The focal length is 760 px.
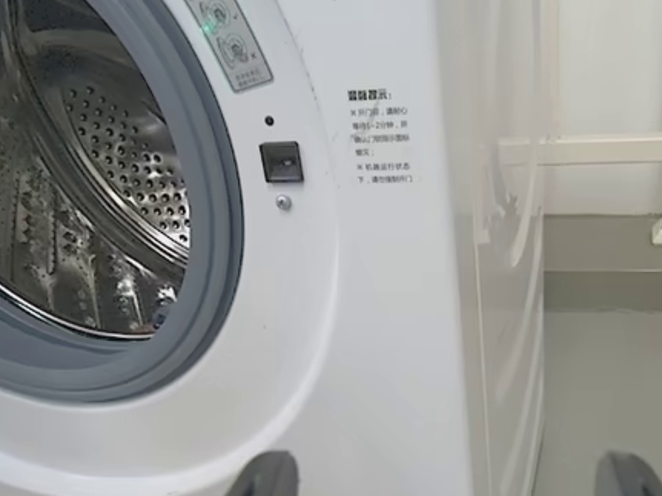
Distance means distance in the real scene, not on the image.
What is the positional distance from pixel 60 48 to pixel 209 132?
1.595 ft

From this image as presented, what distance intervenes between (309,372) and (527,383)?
32.7 cm

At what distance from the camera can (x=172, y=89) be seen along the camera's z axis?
1.389 ft

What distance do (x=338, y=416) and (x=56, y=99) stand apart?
0.574 meters

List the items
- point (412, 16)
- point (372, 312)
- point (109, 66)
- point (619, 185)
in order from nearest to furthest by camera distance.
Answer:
point (412, 16)
point (372, 312)
point (109, 66)
point (619, 185)

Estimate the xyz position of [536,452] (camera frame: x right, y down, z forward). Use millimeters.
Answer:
(233, 233, 833)

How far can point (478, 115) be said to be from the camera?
1.414 feet

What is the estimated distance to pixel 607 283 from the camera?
1.164 m

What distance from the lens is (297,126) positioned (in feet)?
1.350

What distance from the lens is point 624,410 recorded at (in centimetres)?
91.8

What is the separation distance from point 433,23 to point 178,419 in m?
0.320

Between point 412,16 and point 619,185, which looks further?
point 619,185

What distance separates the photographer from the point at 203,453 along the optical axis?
0.534 m

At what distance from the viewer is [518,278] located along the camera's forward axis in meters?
0.615

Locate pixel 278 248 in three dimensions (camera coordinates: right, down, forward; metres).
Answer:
(-0.030, 0.001, 0.448)

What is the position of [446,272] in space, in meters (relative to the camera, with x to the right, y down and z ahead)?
(0.060, 0.013, 0.398)

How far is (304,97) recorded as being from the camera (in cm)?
40.0

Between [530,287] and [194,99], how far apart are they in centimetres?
40.0

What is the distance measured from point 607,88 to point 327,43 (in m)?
0.926

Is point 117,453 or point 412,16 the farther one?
point 117,453

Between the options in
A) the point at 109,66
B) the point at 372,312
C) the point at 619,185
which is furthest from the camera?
the point at 619,185

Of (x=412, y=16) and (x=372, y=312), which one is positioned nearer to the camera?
(x=412, y=16)

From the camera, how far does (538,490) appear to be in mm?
804
